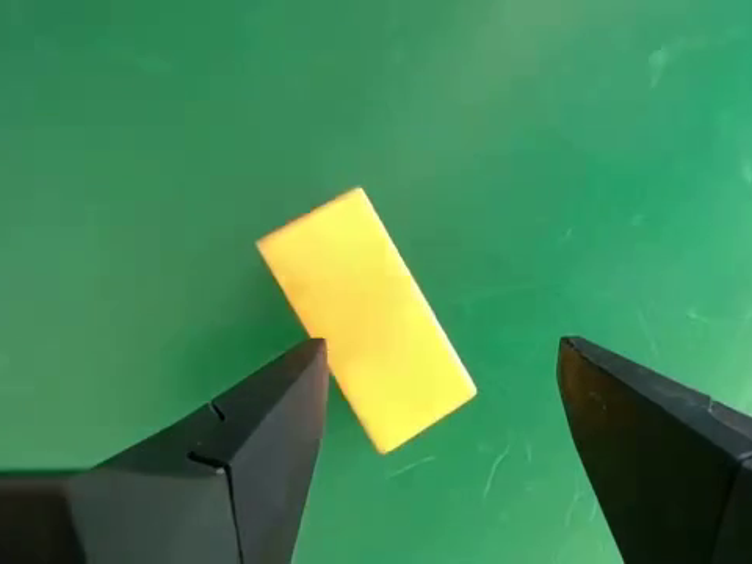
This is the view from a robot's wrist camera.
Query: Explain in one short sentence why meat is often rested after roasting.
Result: Resting helps the meat keep more of its juices when it is cut.
Query: Quick one: fingertip distance to the yellow bar-shaped block at pixel column 365, row 318?
Result: 2.4 centimetres away.
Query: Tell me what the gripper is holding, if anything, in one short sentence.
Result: The gripper isn't holding anything; its fingers are open.
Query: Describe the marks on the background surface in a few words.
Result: Faint, pale scratches and scuffs
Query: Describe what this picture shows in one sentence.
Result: A yellow rectangular block lies on a scuffed green surface, with two dark gripper fingers open at the bottom of the view.
